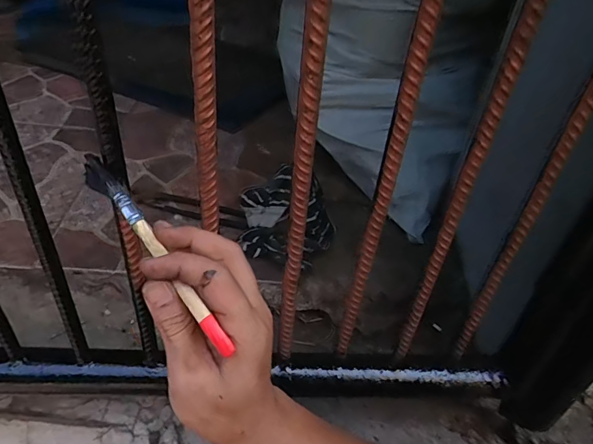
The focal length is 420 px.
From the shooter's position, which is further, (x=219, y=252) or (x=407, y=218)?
(x=407, y=218)

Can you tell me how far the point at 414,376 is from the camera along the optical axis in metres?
0.445

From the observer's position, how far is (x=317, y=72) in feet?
0.818

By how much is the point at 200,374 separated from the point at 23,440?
399 millimetres

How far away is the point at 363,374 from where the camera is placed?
1.437 ft

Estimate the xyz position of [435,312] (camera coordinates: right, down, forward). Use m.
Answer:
(0.232, 0.152, 0.707)

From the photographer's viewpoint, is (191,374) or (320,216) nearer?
(191,374)

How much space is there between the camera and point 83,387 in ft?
1.363

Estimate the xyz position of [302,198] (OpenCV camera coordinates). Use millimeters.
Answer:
(4, -17, 304)

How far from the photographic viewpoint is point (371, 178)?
795mm

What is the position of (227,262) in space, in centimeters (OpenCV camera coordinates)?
(-4.1, 2.4, 25.4)

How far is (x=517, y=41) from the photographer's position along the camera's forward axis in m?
0.248

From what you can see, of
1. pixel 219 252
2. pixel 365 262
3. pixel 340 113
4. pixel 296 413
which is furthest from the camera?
pixel 340 113

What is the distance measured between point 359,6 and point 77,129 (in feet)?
2.105

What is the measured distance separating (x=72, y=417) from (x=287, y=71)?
0.748m

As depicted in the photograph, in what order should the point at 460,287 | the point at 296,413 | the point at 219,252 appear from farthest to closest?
the point at 460,287, the point at 296,413, the point at 219,252

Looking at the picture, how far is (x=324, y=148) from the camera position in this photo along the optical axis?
2.746ft

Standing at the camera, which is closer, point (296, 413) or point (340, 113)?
point (296, 413)

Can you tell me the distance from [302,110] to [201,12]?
79mm

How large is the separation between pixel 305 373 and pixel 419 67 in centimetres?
31.4

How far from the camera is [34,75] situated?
3.676ft

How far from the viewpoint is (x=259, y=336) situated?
240 millimetres
